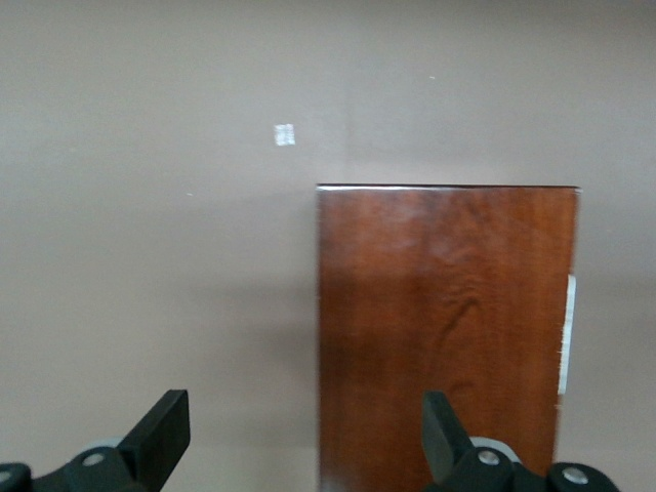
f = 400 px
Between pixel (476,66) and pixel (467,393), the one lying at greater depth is pixel (476,66).
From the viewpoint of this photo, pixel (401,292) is 40cm away.
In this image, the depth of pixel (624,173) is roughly 58cm.
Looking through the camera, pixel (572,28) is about 56cm away.
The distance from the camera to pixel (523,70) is 56cm.
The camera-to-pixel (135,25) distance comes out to 56cm.
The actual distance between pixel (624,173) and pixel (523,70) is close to 22cm.
